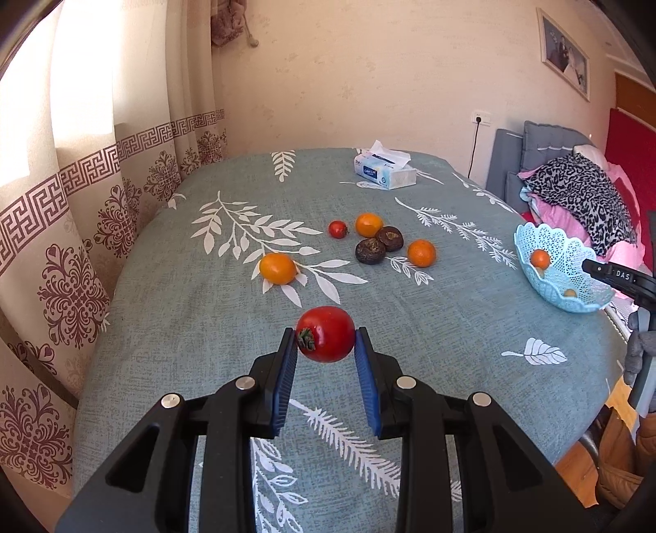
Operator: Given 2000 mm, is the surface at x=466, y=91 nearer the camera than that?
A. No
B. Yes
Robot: B
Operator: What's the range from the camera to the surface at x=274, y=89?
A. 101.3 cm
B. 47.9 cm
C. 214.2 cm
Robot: A
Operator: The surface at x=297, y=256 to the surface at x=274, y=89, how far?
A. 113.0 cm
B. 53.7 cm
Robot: A
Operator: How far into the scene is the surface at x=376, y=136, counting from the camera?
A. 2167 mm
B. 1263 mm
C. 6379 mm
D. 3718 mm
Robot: B
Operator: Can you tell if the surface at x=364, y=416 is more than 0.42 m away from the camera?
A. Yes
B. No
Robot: B
